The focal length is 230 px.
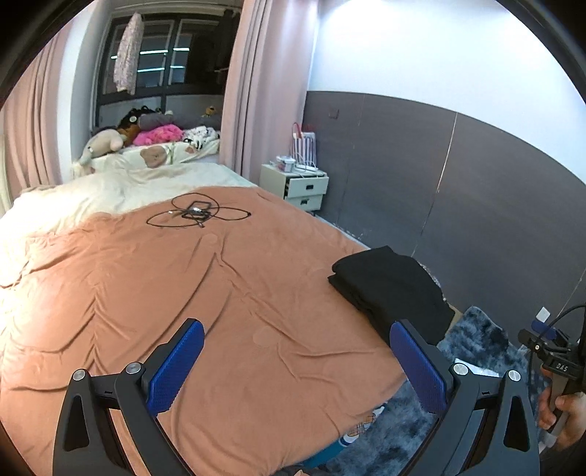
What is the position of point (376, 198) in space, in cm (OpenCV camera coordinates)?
(56.1, -37.0, 144.2)

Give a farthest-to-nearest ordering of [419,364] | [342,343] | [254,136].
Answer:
[254,136], [342,343], [419,364]

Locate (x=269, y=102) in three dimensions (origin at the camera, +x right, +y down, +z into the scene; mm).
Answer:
(-180, -1112, 1406)

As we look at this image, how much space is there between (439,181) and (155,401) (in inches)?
55.83

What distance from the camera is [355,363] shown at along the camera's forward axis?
0.387 meters

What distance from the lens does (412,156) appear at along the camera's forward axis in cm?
114.9

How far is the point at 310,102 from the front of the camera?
1.613m

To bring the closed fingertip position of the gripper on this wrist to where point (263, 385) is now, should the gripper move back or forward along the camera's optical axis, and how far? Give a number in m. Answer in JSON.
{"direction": "forward", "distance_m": 0.202}

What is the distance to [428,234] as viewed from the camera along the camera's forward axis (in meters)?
1.207

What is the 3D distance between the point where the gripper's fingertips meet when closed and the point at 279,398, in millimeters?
274

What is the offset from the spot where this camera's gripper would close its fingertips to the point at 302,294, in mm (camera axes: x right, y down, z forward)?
(21, 64, 400)

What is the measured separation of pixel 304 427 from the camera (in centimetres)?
27.5

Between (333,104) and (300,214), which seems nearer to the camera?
(300,214)

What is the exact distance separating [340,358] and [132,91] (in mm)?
2327

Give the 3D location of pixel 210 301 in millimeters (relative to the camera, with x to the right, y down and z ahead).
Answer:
(-186, 109, 474)

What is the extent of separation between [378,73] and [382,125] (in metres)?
0.400

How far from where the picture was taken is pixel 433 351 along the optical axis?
0.243 feet

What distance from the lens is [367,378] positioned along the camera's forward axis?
36.1cm

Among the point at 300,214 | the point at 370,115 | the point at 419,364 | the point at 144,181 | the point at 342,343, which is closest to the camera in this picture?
the point at 419,364

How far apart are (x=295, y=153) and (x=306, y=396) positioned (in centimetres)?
171.8

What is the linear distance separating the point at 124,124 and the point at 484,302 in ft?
9.878

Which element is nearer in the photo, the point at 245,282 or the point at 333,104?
the point at 245,282

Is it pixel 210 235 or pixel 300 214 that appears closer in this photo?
pixel 210 235

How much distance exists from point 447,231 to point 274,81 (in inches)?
61.05

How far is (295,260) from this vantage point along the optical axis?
0.645m

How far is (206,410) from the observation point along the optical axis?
27.4 centimetres

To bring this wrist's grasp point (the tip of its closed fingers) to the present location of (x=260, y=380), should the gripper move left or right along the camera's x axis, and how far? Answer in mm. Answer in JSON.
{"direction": "left", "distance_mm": 55}
